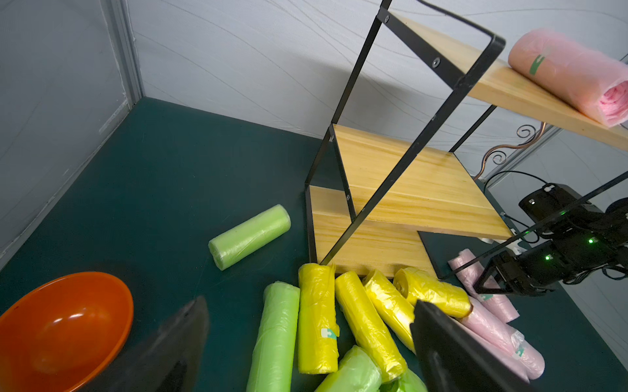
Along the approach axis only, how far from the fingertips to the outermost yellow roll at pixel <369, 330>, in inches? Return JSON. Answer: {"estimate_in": 5}
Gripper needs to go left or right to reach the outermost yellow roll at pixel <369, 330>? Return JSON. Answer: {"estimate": "right"}
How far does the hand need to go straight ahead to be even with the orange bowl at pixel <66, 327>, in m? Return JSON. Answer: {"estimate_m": 0.09}
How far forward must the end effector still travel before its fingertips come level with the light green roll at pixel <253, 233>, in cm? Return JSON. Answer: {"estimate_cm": 23}
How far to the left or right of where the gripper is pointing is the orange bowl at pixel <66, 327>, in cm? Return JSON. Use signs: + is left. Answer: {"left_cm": 27}
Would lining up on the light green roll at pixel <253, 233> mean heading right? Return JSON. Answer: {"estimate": false}
